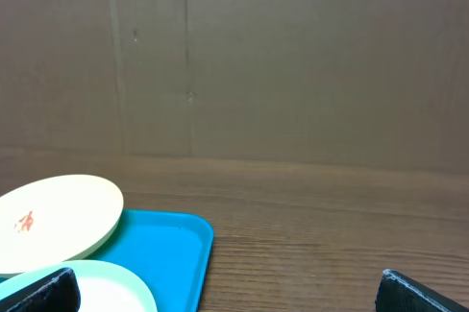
How far does the white plate at column 43, row 226 sit to either side of the jaws? Answer: Left: 9.6 in.
What's the along-axis gap between the gripper tips and the white plate at column 43, row 226? Answer: About 10.6 in.
